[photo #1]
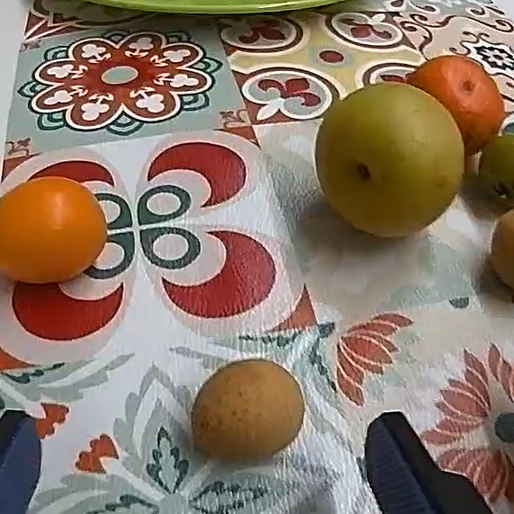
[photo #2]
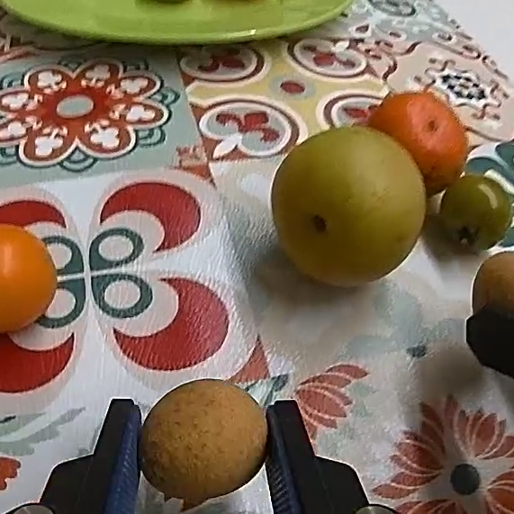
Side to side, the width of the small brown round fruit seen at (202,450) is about 0.027 meters.
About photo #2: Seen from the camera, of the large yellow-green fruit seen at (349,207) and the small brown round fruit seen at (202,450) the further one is the large yellow-green fruit.
